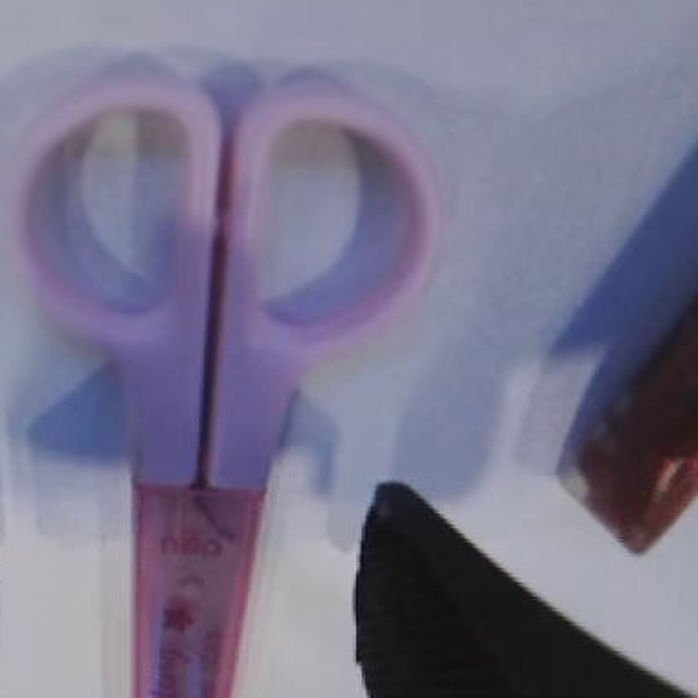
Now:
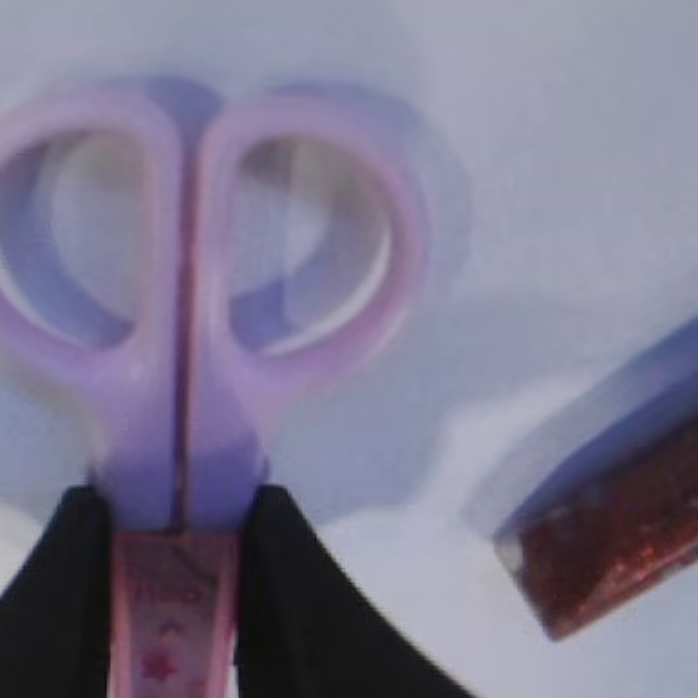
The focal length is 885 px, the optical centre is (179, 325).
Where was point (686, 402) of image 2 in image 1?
[680, 288]
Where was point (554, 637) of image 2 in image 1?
[633, 551]
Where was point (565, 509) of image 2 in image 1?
[603, 425]
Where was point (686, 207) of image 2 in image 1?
[588, 115]
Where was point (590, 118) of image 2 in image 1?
[458, 74]
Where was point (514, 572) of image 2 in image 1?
[583, 499]
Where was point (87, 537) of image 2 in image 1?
on the gripper
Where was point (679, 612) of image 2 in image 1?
out of view
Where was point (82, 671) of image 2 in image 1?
on the gripper
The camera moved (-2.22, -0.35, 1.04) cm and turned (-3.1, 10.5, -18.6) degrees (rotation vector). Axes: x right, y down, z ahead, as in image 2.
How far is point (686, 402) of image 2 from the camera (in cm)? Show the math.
In image 1: (680, 288)
Lens distortion: small
Without the rotation = (680, 288) rotated by (3.1, -10.5, 18.6) degrees = (481, 370)
Disparity in x = 481 − 686 = -205 px
Pixels from centre = 481 − 179 = 302 px
Depth = (focal length × move right − pixels from centre × move ahead) ÷ disparity = (885 × (-2.22) − 302 × 1.04) ÷ (-205) = (-1964.7 − 314.08) ÷ (-205) = -2278.78 ÷ (-205) = 11.1 cm
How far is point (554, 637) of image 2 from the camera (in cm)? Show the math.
In image 1: (633, 551)
Lens distortion: small
Without the rotation = (633, 551) rotated by (3.1, -10.5, 18.6) degrees = (363, 586)
Disparity in x = 363 − 554 = -191 px
Pixels from centre = 363 − 179 = 184 px
Depth = (focal length × move right − pixels from centre × move ahead) ÷ disparity = (885 × (-2.22) − 184 × 1.04) ÷ (-191) = (-1964.7 − 191.36) ÷ (-191) = -2156.06 ÷ (-191) = 11.3 cm
